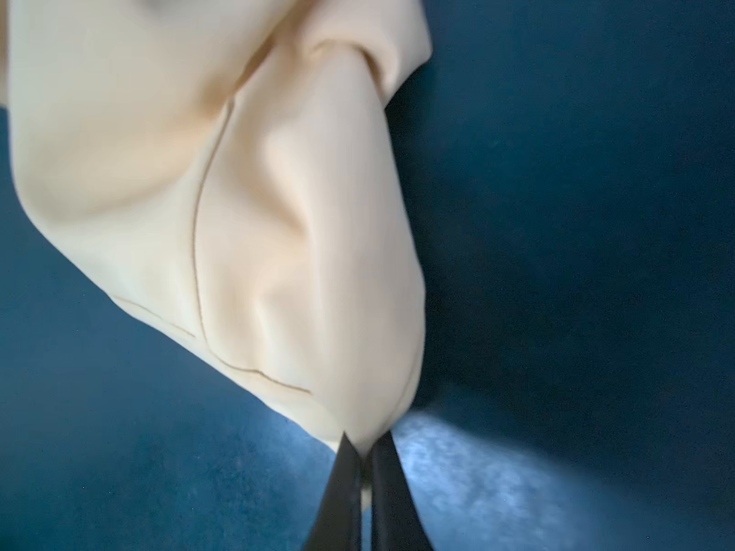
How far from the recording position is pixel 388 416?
9.2 centimetres

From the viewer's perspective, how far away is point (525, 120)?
0.393 ft

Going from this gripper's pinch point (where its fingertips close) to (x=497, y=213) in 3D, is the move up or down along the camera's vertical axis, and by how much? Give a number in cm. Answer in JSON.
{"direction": "up", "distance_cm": 7.1}

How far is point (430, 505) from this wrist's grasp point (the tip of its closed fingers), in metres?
0.062

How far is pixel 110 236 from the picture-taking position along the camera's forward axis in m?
0.121

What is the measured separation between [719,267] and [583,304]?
0.039 meters

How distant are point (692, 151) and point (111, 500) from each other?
0.343 m

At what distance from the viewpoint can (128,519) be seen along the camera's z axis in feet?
0.649

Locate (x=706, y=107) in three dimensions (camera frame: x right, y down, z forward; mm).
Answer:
(111, -52, 101)

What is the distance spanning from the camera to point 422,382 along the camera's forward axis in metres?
0.133

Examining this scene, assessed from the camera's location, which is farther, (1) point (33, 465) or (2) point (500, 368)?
(1) point (33, 465)

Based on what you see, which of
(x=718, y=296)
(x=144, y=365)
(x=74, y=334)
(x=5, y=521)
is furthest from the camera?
(x=5, y=521)

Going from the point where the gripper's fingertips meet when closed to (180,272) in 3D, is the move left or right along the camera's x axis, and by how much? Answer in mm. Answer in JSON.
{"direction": "left", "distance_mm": 62}

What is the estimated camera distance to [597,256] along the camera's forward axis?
11.2 cm

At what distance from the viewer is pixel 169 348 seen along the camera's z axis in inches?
7.33

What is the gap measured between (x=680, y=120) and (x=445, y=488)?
15.2 centimetres

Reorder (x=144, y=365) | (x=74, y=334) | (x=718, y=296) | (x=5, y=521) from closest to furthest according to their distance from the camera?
(x=718, y=296)
(x=144, y=365)
(x=74, y=334)
(x=5, y=521)

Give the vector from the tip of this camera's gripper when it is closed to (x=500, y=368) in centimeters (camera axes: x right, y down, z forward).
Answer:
(5.5, -1.4, 2.7)

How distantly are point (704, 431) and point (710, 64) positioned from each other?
0.112 m

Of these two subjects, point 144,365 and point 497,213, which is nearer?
point 497,213

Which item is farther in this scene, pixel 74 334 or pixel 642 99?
pixel 74 334

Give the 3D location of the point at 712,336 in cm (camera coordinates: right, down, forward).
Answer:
(11.0, 1.8, 10.1)

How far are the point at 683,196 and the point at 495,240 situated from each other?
58 mm

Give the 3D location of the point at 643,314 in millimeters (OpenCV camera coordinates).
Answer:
(94, 12, 107)

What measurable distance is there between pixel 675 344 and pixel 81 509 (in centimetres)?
34.5

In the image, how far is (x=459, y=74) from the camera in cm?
12.8

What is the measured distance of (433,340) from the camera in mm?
132
